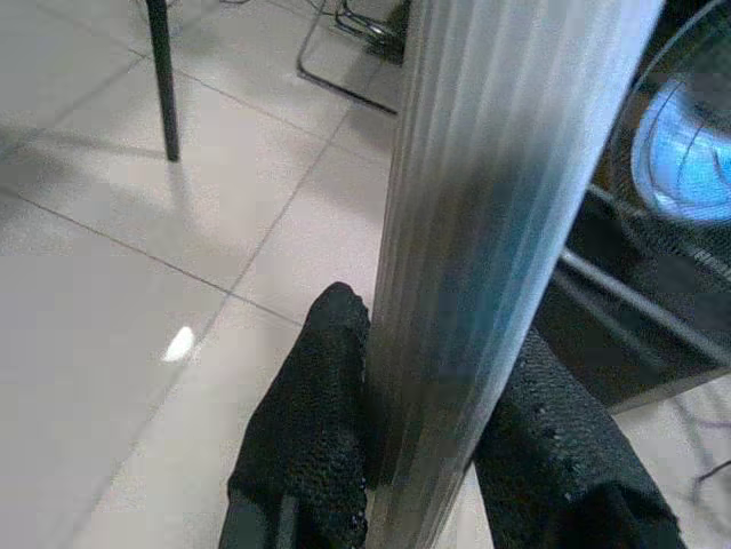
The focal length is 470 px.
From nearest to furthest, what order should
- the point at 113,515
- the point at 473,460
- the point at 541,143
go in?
1. the point at 541,143
2. the point at 473,460
3. the point at 113,515

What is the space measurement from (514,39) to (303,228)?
0.967m

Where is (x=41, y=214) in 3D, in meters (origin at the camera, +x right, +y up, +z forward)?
(-0.609, 0.108, 0.849)

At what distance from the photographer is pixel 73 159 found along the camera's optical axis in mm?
923

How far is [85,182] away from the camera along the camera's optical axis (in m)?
0.906

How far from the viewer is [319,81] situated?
128.1cm

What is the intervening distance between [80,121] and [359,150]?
2.048 feet

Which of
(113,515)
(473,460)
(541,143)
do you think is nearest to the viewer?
(541,143)

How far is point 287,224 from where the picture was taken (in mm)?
992

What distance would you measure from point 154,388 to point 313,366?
0.784 m

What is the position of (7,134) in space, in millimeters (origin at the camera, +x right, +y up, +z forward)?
(-722, 275, 911)

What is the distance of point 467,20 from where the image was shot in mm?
49

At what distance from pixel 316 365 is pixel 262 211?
960mm

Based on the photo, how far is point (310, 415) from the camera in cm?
6.2

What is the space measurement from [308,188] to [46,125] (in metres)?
0.553

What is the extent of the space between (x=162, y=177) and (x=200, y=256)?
20.8cm

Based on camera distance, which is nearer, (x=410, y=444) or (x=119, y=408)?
(x=410, y=444)

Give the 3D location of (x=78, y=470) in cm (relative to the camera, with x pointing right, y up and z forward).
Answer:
(-42.4, -28.7, 66.5)

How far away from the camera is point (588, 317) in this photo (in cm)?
73.6

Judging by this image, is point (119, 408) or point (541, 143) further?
point (119, 408)

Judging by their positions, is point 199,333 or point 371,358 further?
point 199,333

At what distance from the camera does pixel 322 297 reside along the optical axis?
125 millimetres

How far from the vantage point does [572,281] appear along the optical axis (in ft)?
2.435
